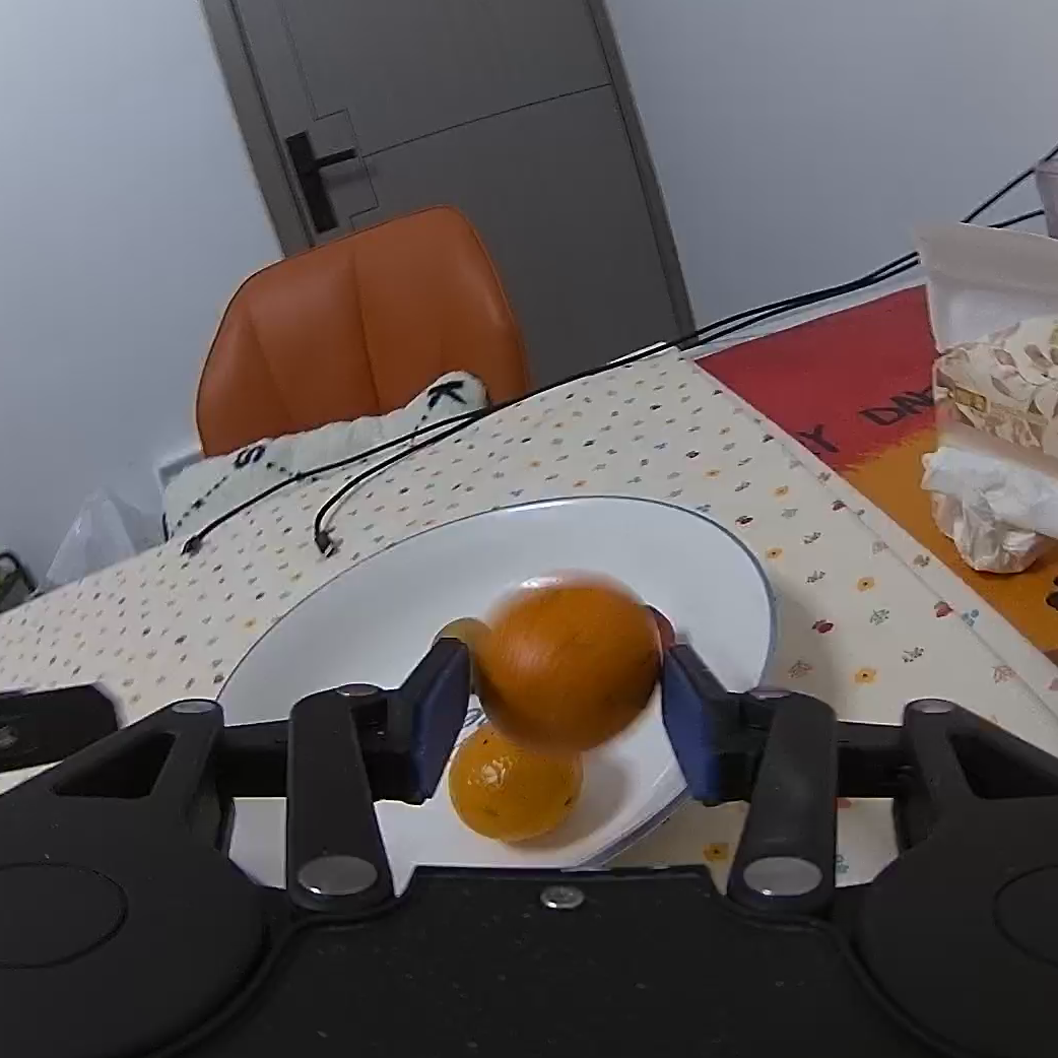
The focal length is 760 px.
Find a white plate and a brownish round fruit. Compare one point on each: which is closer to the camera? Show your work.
White plate: at (368, 622), depth ≈ 31.5 cm
Brownish round fruit: at (571, 655), depth ≈ 13.1 cm
Comparison: 13.1 < 31.5
Answer: brownish round fruit
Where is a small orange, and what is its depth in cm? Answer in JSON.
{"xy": [509, 792], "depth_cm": 19.5}
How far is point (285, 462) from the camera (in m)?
0.881
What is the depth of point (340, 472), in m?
0.574
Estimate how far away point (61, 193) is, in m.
1.407
